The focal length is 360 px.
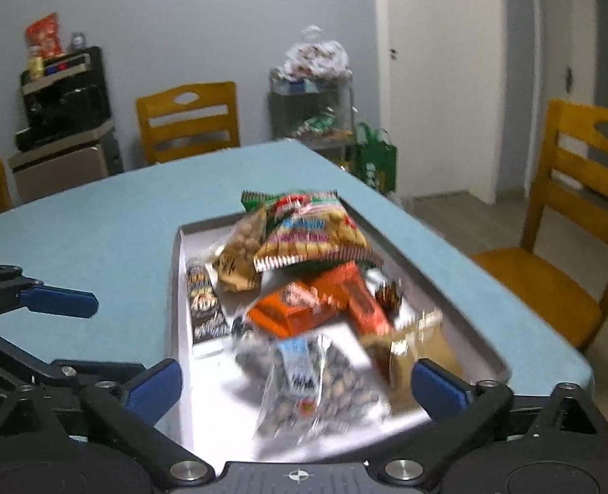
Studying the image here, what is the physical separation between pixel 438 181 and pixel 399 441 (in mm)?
2233

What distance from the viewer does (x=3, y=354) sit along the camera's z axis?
10.3 centimetres

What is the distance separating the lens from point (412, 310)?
0.266 meters

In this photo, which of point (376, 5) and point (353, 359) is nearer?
point (353, 359)

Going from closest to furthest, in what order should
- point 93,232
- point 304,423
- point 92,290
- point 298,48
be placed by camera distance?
point 304,423
point 92,290
point 93,232
point 298,48

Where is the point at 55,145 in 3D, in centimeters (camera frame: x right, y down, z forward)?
(-87.8, -38.4, 104.0)

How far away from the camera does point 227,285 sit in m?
0.291

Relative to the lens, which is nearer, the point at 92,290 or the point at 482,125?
the point at 92,290

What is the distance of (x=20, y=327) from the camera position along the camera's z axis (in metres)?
0.297

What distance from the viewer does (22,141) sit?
41.02 inches

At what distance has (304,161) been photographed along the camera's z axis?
2.152 feet

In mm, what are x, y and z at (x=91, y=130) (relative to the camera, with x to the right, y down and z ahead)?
(-740, -422, 1074)

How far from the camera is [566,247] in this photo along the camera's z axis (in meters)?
1.698

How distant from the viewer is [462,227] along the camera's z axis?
1.915 m

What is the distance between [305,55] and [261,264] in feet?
4.163

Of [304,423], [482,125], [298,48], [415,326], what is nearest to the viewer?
[304,423]

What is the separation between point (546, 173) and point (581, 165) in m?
0.115

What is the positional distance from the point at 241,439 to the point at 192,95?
1.453 m

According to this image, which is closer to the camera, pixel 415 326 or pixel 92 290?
pixel 415 326

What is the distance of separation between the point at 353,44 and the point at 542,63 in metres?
1.428

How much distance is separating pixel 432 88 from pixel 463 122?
34.3 cm

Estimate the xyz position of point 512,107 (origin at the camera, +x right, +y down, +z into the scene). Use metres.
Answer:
(1.295, -0.897, 1.891)

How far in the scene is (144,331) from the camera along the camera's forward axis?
0.914ft
